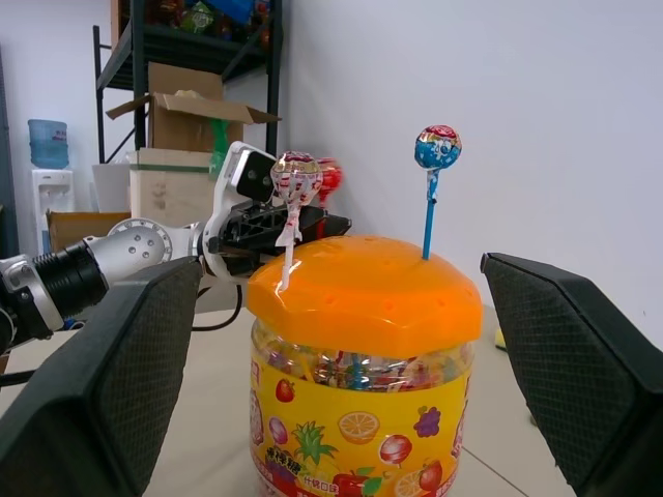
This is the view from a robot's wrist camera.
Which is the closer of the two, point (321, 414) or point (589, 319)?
point (589, 319)
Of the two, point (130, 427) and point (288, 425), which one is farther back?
point (288, 425)
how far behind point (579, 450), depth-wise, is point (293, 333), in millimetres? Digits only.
140
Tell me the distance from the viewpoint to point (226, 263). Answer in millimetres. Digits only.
323
